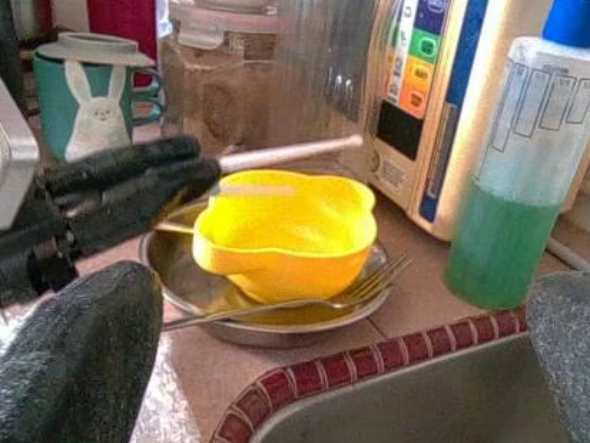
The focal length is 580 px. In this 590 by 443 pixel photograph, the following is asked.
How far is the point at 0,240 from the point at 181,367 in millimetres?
134

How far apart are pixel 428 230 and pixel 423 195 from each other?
0.027m

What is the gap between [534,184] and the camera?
13.82 inches

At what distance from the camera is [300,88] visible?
1.539ft

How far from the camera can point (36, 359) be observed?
0.215 ft

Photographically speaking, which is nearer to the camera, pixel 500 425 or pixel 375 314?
pixel 375 314

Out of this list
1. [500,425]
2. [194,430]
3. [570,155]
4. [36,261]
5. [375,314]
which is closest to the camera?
[36,261]

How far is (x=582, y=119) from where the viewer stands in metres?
0.333

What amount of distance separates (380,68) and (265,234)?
167mm

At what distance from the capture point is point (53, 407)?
0.201ft

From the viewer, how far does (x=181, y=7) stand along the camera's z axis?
0.481 meters

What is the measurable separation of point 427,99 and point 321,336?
0.195 m

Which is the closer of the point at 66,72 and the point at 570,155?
the point at 570,155

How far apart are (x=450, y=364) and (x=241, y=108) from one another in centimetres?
27.1

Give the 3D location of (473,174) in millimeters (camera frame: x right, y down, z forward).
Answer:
(120, -32, 387)

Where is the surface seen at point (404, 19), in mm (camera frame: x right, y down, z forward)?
(83, -152, 437)

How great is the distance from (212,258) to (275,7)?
262 millimetres

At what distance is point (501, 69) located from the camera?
36.9cm

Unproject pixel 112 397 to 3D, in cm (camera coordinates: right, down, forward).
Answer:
(-2.5, 2.4, 7.7)

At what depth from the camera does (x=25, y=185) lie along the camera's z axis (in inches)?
7.39

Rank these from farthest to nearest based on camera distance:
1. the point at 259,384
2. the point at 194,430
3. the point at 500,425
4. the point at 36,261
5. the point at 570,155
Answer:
the point at 500,425
the point at 570,155
the point at 259,384
the point at 194,430
the point at 36,261

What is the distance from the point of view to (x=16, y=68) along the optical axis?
1.685ft

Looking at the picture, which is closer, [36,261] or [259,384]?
[36,261]
